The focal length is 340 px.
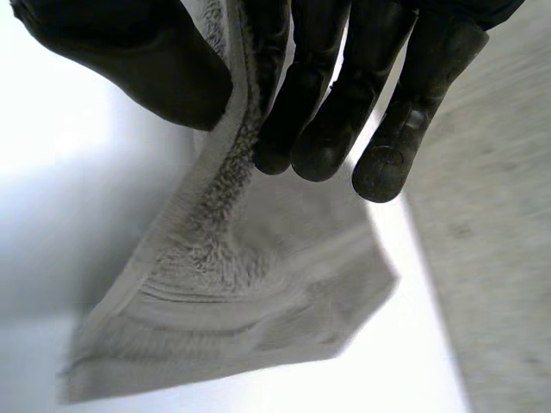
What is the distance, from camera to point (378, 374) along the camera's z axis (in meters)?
0.365

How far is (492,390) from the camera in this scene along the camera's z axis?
505 millimetres

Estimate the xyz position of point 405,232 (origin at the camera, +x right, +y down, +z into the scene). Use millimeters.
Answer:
(222, 49, 567)

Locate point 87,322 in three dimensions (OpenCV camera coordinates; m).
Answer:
(-0.099, 0.064, 0.180)

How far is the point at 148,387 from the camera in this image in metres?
0.191

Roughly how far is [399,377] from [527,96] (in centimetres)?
44.8

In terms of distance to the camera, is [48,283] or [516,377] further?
[516,377]

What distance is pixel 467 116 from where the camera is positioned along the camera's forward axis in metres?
0.558

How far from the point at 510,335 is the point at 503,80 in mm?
389

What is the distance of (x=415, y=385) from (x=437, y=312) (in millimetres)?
171

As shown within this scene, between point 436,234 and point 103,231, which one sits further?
point 436,234

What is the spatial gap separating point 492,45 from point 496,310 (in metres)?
0.419

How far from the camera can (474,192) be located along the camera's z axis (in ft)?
1.777

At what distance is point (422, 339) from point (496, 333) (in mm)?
130

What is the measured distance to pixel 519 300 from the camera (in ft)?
1.614

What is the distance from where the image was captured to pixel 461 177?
55.7 cm

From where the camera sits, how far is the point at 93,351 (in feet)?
0.585

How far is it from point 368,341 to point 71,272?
30.7cm

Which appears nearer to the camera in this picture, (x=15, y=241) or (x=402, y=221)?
(x=15, y=241)

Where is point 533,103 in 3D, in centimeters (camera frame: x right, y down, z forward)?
(38.8, -14.9, 50.0)

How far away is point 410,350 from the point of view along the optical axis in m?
0.439
